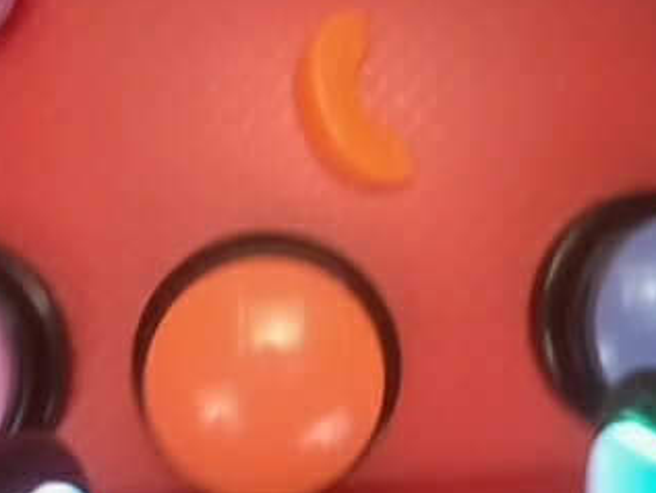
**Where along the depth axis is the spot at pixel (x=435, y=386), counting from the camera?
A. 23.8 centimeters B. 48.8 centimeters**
A. 23.8 centimeters

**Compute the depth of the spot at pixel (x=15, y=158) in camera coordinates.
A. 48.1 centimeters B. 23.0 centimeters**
B. 23.0 centimeters

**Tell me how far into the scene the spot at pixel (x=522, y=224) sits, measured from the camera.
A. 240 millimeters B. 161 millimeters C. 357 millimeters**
A. 240 millimeters

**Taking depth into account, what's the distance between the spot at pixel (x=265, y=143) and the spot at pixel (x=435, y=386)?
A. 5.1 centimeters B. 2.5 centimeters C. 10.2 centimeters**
C. 10.2 centimeters

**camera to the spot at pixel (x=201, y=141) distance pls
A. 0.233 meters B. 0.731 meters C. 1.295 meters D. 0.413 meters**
A. 0.233 meters

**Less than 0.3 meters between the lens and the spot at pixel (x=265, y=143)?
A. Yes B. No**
A. Yes

